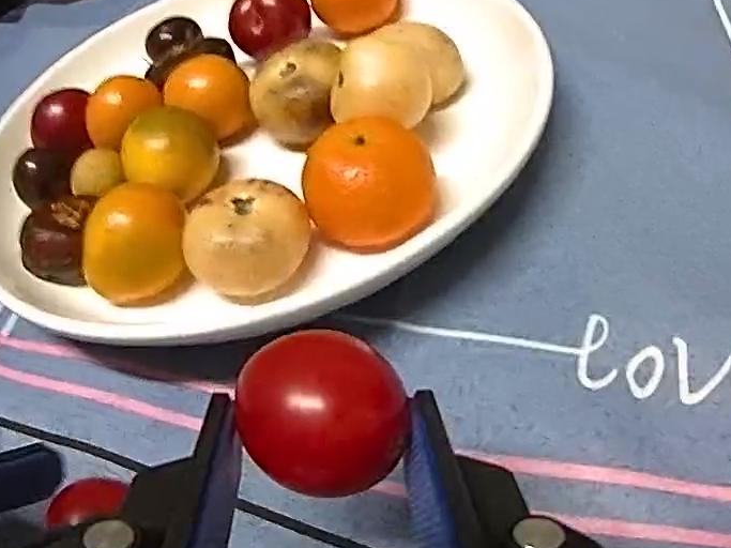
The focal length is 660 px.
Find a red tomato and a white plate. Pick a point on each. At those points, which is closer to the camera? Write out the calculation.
Red tomato: at (320, 405), depth ≈ 10.3 cm
White plate: at (498, 105), depth ≈ 24.8 cm
Comparison: 10.3 < 24.8
Closer: red tomato
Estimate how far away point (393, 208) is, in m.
0.202
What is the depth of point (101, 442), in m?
0.198
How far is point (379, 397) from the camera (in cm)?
10.6
